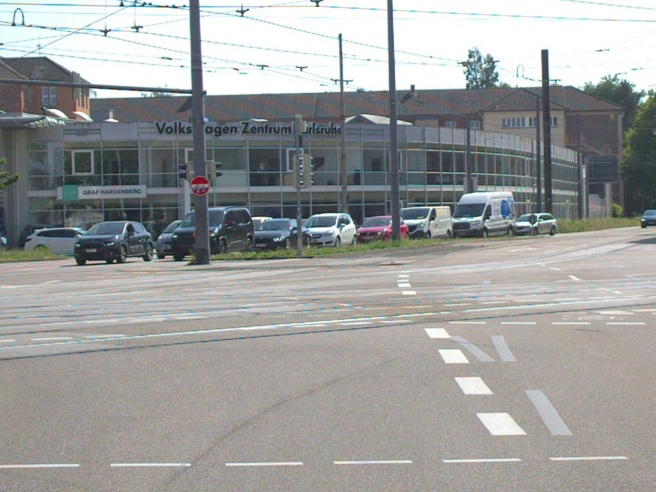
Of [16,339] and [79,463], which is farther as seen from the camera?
[16,339]

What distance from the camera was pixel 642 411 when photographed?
47.7 ft

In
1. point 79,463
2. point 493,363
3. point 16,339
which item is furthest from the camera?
point 16,339

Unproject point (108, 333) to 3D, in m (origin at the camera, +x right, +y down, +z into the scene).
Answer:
(-2.84, 1.12, 23.41)

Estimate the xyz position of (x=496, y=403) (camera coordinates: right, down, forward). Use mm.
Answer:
(1415, 1318, 15161)

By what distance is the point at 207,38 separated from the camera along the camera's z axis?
55681 millimetres

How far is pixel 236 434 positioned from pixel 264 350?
7.01 meters

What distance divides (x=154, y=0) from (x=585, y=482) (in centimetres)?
2296

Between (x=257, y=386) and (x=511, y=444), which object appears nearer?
(x=511, y=444)

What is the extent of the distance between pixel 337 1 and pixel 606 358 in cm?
1640

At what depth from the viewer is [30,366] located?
60.2ft

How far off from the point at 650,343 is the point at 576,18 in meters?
16.3

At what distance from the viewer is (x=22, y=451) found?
475 inches

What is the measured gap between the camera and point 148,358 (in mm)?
19105

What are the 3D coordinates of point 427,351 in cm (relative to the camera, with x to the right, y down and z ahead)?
(111, 117, 2009)

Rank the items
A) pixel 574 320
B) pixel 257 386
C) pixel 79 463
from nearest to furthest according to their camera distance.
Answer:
pixel 79 463
pixel 257 386
pixel 574 320

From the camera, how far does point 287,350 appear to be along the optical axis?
66.4ft

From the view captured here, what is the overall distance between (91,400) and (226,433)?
249cm

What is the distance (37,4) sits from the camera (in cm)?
3183

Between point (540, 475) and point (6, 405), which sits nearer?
point (540, 475)

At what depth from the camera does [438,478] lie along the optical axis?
10886 mm

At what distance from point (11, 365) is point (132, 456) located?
7.13m

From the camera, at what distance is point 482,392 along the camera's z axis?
16.1 metres
